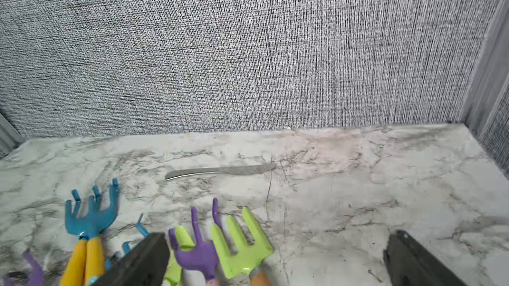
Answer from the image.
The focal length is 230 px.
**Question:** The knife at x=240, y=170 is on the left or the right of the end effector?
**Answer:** Left

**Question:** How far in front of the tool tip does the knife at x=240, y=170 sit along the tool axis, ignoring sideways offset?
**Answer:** 307 mm

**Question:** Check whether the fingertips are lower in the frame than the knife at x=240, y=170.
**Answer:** Yes

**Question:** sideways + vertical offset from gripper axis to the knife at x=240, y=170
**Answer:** Left 76 mm / down 213 mm

